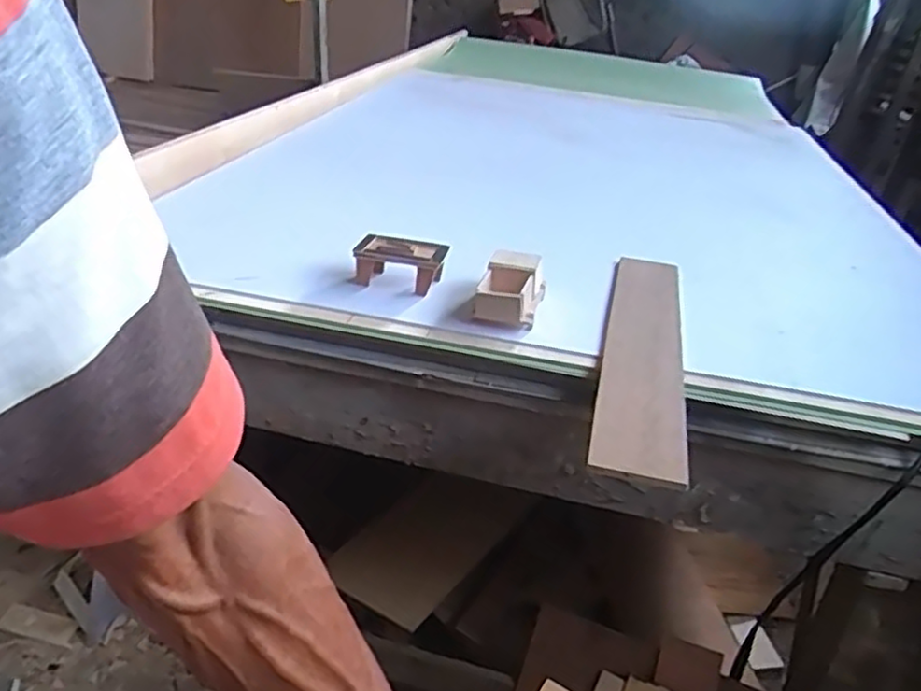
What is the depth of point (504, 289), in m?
0.799
